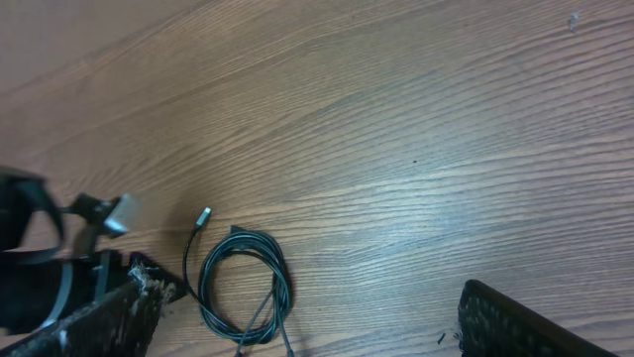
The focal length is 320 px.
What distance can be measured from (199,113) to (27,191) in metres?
0.28

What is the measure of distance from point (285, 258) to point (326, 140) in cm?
15.8

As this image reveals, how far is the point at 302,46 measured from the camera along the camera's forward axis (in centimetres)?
46.0

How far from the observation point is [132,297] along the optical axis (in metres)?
0.08

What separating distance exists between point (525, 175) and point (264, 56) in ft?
1.23

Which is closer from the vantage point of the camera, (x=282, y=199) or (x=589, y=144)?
(x=589, y=144)

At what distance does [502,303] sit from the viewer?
0.250ft

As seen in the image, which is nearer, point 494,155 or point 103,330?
point 103,330

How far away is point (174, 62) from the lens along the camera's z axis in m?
0.55

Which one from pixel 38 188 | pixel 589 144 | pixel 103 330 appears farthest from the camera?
pixel 589 144

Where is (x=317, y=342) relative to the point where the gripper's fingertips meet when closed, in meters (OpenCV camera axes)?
(0.004, 0.156, 0.275)

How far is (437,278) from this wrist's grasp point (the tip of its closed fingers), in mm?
287

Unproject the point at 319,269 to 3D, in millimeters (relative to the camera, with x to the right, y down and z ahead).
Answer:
(6, 111, 386)

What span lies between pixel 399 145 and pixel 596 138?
190 millimetres

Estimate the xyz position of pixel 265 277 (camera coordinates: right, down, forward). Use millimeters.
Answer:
(-62, 127, 408)

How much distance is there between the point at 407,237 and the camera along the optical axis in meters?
0.36

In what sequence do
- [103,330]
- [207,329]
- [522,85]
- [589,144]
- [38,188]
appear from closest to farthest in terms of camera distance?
[103,330], [38,188], [589,144], [522,85], [207,329]

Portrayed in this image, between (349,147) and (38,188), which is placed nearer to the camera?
(38,188)

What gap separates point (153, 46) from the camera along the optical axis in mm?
575

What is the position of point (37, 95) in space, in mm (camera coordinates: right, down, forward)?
(-586, -171, 673)

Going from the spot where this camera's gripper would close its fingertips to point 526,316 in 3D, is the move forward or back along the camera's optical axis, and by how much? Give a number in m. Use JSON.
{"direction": "back", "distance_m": 0.025}

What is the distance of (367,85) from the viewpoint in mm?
413

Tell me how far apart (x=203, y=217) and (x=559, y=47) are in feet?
1.56

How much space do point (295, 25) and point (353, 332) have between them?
1.375 feet

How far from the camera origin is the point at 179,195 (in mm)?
483

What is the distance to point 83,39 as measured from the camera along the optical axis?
0.60m

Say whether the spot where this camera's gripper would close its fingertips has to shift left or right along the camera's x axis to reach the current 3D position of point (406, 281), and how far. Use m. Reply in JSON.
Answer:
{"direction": "right", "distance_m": 0.101}
